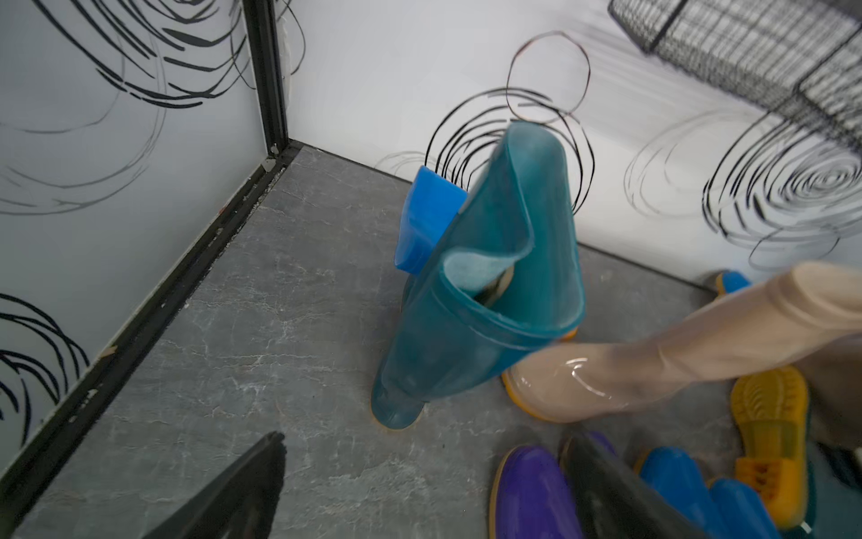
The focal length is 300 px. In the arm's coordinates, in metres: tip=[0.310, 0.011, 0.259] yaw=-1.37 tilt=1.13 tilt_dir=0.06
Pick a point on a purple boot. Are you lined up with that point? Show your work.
Purple boot: at (531, 510)
Where the gripper would land if it went straight down: (356, 491)
Gap right in the picture ≈ 0.160 m
Gap up in the picture ≈ -0.014 m
Picture right, in the arm's axes = (cos(yaw), sin(yaw)) = (cos(-1.37), sin(-1.37)) = (0.199, -0.980)
Picture up, in the arm's axes = (-sin(yaw), cos(yaw)) = (0.980, 0.199)
Move = gap right × picture right + gap up × picture up = 0.160 × (0.199, -0.980) + (-0.014) × (0.980, 0.199) = (0.018, -0.160) m
New position = tip + move = (0.310, 0.011) + (0.018, -0.160) = (0.328, -0.149) m
Length of the move = √(0.018² + (-0.160)²) = 0.161 m
Lined up (within 0.02 m)? 0.161 ≥ 0.02, so no
